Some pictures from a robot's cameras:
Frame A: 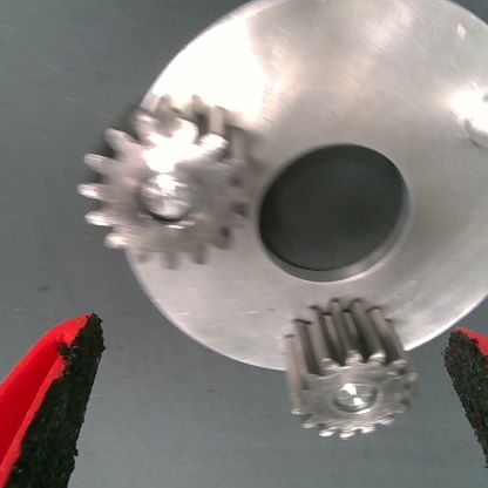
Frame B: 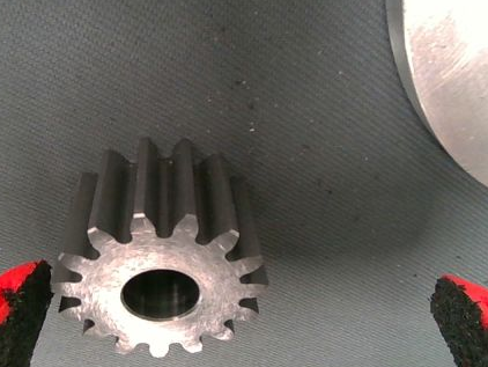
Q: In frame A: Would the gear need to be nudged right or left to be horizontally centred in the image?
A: Left.
